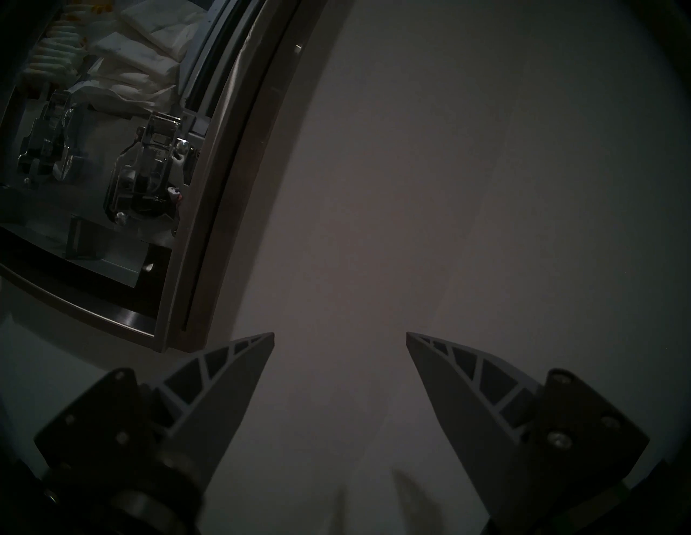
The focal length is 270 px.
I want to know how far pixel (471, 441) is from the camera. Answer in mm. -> 74 mm.
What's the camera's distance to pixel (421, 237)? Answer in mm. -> 300 mm.
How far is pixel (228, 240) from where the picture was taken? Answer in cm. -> 25.8 cm.
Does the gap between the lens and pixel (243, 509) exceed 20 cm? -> Yep.
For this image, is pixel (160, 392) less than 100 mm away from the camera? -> Yep.
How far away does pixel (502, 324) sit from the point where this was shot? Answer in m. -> 0.241 m.
